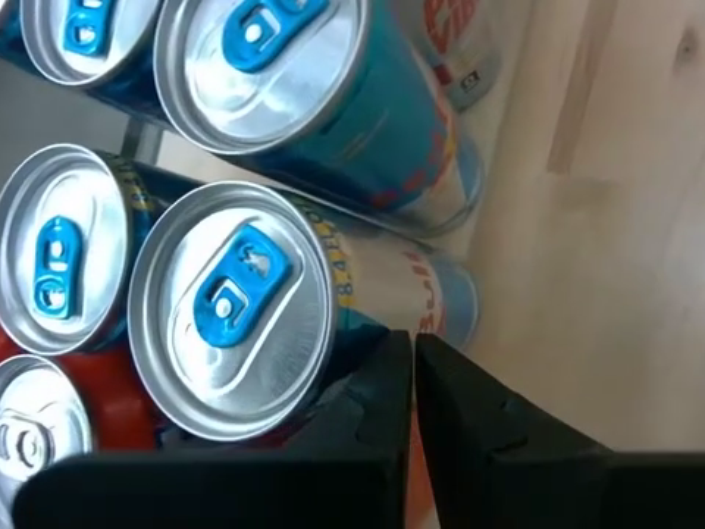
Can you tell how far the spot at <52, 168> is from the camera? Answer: That's 4.7 in.
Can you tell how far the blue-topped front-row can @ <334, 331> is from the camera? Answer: That's 3.5 in.
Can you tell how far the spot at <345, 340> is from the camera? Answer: That's 3.7 in.
